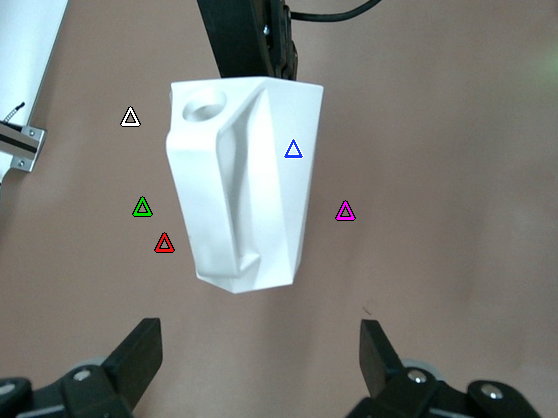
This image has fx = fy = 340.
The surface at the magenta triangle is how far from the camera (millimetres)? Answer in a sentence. In camera coordinates, the surface at the magenta triangle has a depth of 605 mm.
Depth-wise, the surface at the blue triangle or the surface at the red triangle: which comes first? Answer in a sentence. Out of the surface at the blue triangle and the surface at the red triangle, closest to the camera is the surface at the blue triangle.
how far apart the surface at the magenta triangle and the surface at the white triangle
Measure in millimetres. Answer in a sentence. distance from the surface at the magenta triangle to the surface at the white triangle is roughly 430 mm
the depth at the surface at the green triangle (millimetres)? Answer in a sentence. The surface at the green triangle has a depth from the camera of 604 mm.
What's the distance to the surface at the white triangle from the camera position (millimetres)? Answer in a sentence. The distance between the lens and the surface at the white triangle is 619 mm.
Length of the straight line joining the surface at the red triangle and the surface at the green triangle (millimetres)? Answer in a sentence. The direct distance between the surface at the red triangle and the surface at the green triangle works out to 76 mm.
